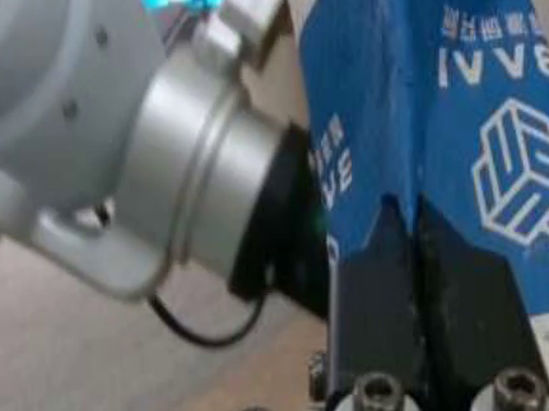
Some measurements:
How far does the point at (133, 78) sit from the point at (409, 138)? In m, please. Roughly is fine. 0.15 m
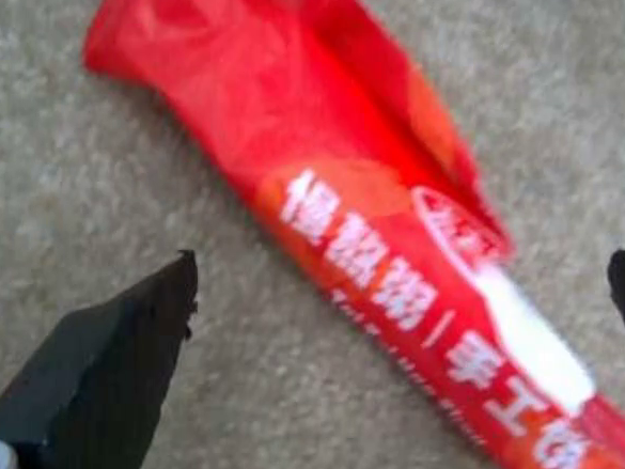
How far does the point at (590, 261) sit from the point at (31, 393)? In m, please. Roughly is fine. 0.19 m
